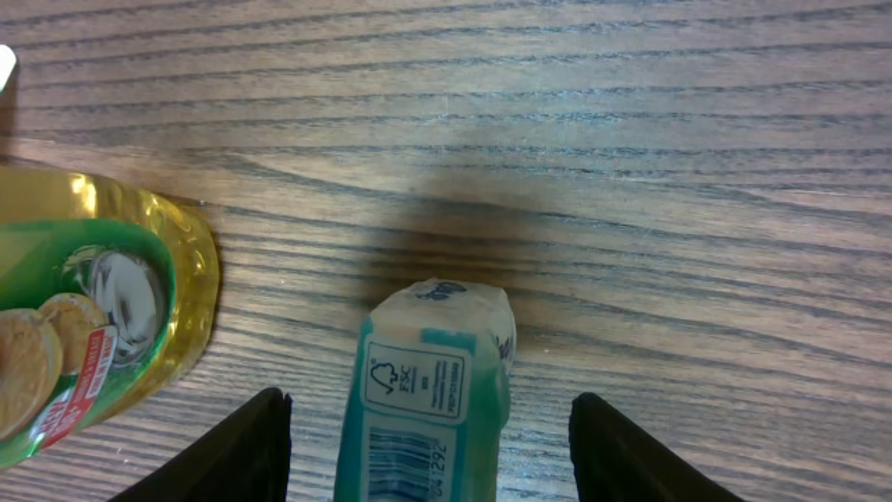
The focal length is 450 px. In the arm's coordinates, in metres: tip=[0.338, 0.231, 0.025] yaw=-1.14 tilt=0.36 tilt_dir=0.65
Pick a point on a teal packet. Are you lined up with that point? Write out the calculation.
Teal packet: pixel (428, 403)
Going straight down, the gripper lands at: (440, 414)
Offset right in the picture ~ 0.000 m
Offset up in the picture ~ 0.011 m
Picture right, in the arm's axes = (cos(yaw), sin(yaw)) = (cos(-1.14), sin(-1.14)) = (0.418, -0.909)
Picture up, in the arm's axes = (-sin(yaw), cos(yaw)) = (0.909, 0.418)
Move = offset right * picture right + offset up * picture up = 0.000 * (0.418, -0.909) + 0.011 * (0.909, 0.418) = (0.010, 0.005) m
Target = tip + move = (0.338, 0.231) + (0.010, 0.005) = (0.348, 0.236) m
Length of the move = sqrt(0.010**2 + 0.005**2) = 0.011 m
Lined up (within 0.02 m)? 0.011 < 0.02, so yes
